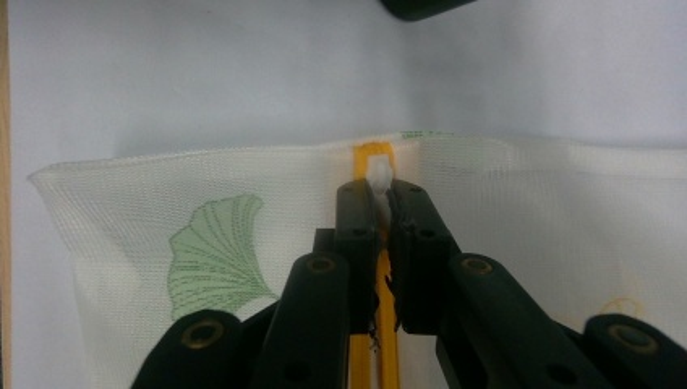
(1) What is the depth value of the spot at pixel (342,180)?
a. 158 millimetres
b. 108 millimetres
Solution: b
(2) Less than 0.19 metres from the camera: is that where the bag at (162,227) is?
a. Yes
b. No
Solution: a
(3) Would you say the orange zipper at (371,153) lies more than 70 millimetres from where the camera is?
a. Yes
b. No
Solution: a
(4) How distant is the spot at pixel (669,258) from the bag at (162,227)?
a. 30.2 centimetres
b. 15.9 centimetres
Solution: b
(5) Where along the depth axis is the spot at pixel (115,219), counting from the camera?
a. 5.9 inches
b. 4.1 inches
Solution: b
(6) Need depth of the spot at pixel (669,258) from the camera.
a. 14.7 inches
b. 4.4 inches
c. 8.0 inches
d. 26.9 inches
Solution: b
